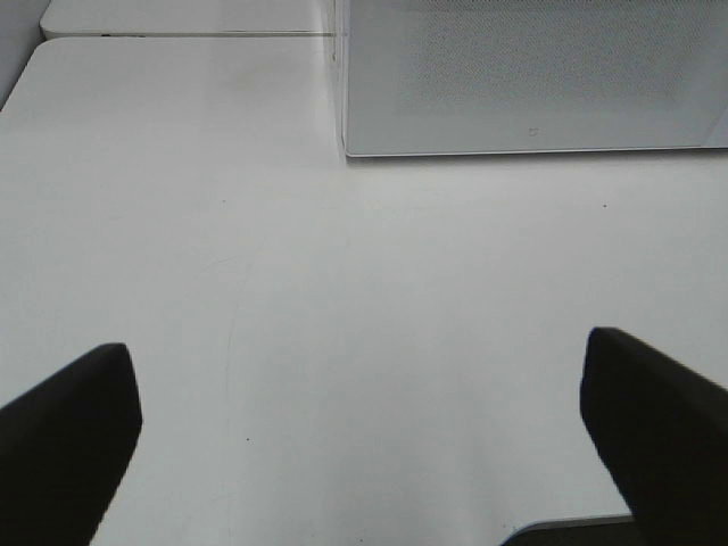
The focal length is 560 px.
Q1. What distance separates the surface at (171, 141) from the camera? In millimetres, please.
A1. about 554mm

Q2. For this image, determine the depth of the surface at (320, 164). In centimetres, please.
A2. about 53.9cm

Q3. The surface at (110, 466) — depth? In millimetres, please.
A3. about 109mm

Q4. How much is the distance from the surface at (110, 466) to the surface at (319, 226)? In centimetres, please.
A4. about 38.3cm

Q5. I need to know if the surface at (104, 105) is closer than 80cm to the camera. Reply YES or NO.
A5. YES

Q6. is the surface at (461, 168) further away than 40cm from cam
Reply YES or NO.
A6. YES

